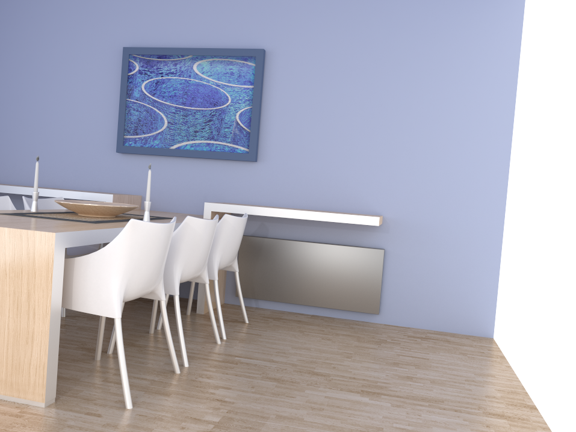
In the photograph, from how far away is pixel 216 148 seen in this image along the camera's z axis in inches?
172

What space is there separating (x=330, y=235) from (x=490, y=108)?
153 centimetres

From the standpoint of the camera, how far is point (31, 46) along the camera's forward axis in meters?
4.82

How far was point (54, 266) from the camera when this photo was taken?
2151 mm

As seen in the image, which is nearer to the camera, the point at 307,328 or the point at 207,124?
the point at 307,328

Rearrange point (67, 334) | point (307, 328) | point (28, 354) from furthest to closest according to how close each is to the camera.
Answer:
point (307, 328) > point (67, 334) > point (28, 354)

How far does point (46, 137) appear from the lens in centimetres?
481

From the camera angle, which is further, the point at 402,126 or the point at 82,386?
the point at 402,126

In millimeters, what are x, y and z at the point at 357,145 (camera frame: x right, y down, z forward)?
(547, -554, 4190)

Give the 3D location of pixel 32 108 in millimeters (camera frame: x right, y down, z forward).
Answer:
(-2332, -979, 4836)

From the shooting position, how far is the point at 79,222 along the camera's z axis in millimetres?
2715

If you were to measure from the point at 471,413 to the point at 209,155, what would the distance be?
2806 millimetres

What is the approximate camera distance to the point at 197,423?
2145 millimetres

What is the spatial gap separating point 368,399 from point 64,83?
12.6 ft

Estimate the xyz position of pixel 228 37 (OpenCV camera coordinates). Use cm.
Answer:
(-49, -148, 441)

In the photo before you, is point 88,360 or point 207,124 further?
point 207,124

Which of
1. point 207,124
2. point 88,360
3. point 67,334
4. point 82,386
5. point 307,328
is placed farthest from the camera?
point 207,124

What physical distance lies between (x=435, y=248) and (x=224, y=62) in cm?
224

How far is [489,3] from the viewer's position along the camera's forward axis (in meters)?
3.95

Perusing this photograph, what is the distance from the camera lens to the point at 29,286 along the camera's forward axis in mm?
2173

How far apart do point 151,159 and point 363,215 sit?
6.42ft

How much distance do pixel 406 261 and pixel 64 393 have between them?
264cm

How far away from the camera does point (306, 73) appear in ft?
14.0
